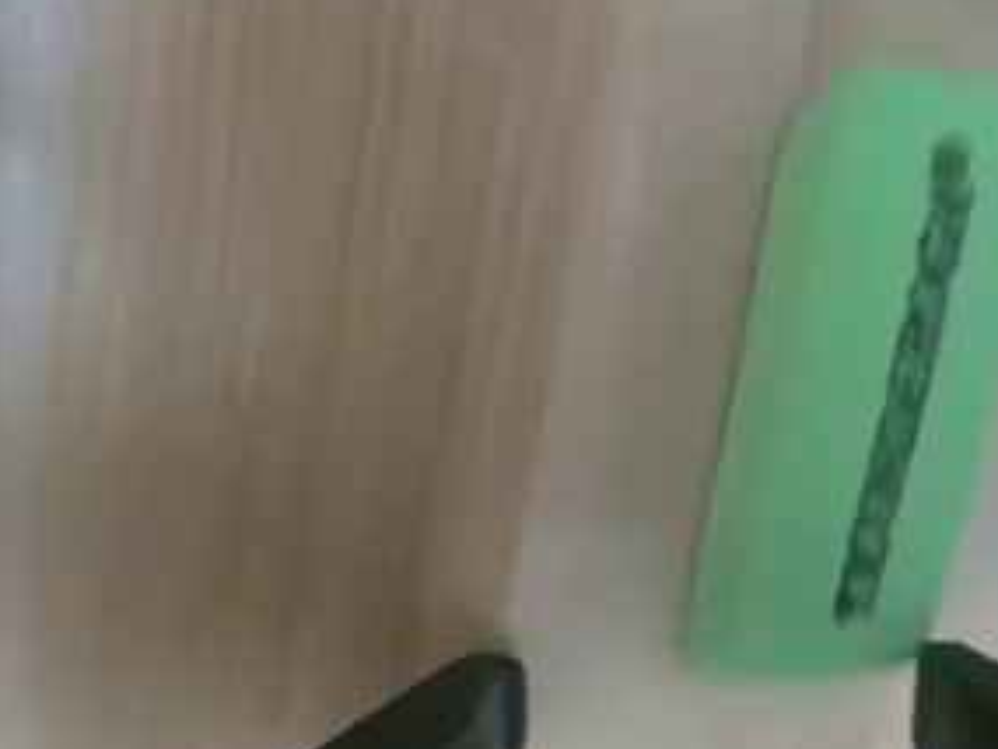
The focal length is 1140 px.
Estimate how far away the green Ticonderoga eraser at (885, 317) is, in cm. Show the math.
True size ≈ 5.4 cm
Edges: (814, 674), (934, 73)
Size in the image = √((934 - 814)² + (674 - 73)²) = 613 px
Distance = focal length × true size / size in the image = 1140 × 5.4 / 613 = 10.0 cm
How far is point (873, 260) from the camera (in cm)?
9.5
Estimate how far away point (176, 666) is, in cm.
9.2
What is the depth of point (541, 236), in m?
0.089
